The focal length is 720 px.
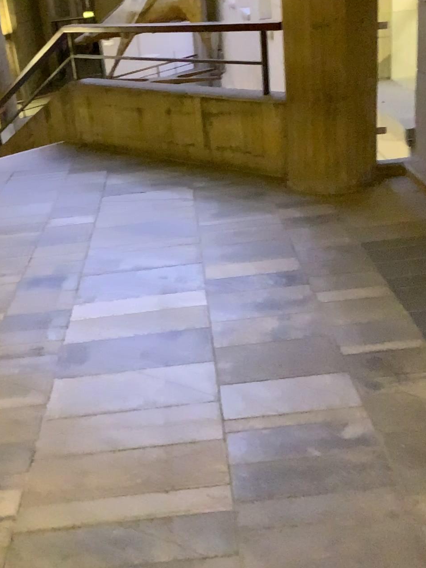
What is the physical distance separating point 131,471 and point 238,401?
0.46m

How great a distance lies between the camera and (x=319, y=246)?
3505mm

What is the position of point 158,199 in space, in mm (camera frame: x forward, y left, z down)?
(4399, 340, -522)

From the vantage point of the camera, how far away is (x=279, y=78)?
439cm

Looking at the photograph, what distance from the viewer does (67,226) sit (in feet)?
13.5

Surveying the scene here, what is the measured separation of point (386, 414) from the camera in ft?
7.40

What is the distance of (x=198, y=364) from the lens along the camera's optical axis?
2628 millimetres

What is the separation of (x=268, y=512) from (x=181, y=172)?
327 cm

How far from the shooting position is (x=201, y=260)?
11.4 ft

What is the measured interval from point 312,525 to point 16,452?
3.11 ft

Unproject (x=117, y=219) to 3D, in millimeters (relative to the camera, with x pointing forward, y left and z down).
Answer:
(4128, 554, -373)

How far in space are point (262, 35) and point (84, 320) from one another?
2.28 m

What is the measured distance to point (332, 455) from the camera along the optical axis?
211cm

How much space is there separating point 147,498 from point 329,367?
84 cm

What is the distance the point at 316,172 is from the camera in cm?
420

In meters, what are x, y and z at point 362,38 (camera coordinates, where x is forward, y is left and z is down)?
(3.87, -0.81, -1.33)

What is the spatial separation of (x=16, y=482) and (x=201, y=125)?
129 inches

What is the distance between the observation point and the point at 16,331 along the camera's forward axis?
2984 millimetres
